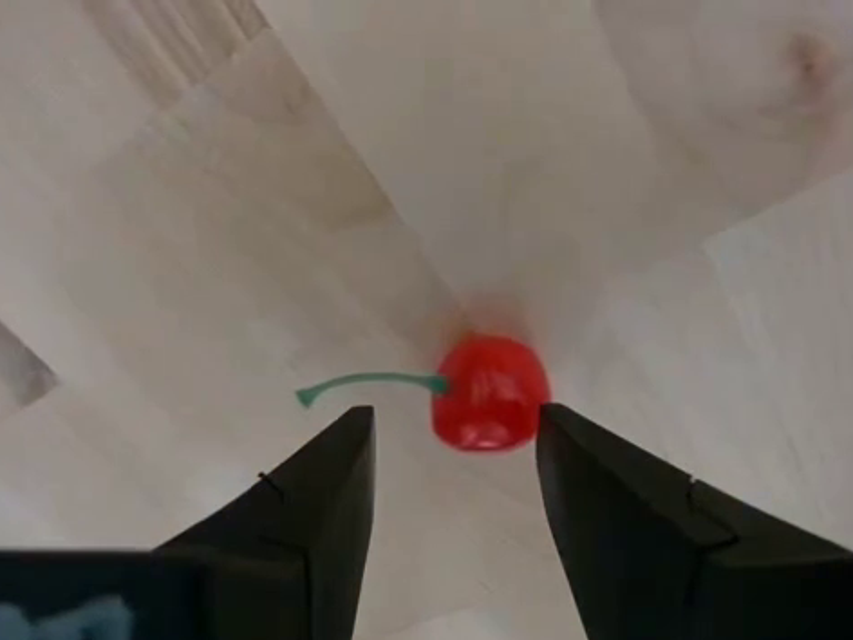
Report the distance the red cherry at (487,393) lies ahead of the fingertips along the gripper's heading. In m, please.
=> Approximately 0.018 meters.
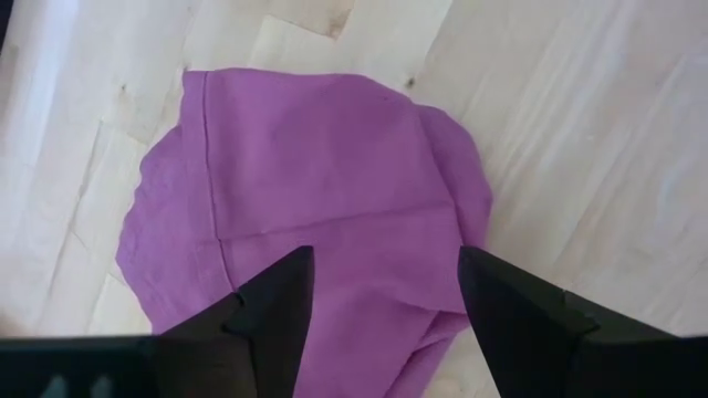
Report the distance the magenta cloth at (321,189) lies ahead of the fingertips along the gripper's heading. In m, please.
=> Approximately 0.055 meters.
